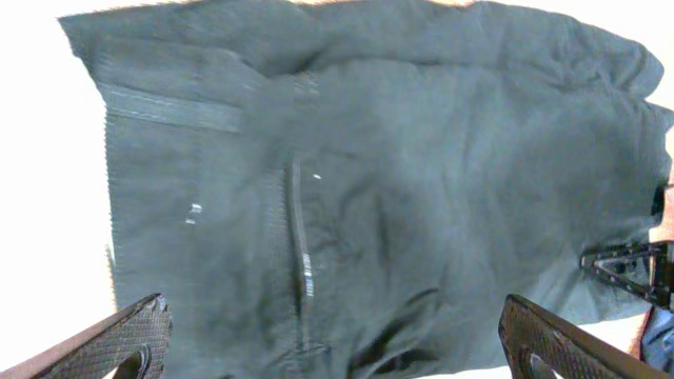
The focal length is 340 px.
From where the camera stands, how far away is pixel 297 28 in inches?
8.11

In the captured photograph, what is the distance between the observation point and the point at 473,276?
30.7 centimetres

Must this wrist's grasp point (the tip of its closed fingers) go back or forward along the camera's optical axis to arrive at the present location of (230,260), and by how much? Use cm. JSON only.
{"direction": "forward", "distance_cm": 12.0}

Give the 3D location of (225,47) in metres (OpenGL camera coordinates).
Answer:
(-0.063, 0.081, -0.193)

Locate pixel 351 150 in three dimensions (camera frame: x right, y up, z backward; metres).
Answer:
(0.009, 0.028, -0.239)

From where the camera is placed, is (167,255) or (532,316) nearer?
(532,316)

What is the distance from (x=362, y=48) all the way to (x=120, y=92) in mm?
145

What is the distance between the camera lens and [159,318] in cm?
9.0

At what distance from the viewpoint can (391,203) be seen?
261 millimetres

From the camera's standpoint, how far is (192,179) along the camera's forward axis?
19.6cm

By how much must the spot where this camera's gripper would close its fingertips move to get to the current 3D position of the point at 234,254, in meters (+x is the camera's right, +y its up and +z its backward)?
(-0.064, -0.007, -0.121)

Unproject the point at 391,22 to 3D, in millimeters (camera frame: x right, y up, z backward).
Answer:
(37, 116, -235)

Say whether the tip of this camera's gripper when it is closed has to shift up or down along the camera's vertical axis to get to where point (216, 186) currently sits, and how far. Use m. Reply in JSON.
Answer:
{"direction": "up", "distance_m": 0.036}

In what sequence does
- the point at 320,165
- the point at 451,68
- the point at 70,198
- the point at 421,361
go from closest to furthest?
the point at 70,198 < the point at 320,165 < the point at 451,68 < the point at 421,361

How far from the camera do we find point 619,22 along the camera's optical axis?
35.1 cm

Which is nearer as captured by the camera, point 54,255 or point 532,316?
point 532,316

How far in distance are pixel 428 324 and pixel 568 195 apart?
0.682 ft

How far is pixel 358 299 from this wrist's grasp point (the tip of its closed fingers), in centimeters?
17.1

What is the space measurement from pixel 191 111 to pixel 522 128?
0.276m

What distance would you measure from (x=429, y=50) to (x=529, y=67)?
0.373 feet

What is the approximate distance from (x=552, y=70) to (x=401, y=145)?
181mm

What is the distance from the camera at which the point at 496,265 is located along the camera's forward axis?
319mm

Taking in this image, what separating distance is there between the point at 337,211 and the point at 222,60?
12.1cm

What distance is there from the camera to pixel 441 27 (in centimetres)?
25.2

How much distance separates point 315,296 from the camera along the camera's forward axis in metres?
0.241

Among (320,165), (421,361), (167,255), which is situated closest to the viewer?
(167,255)
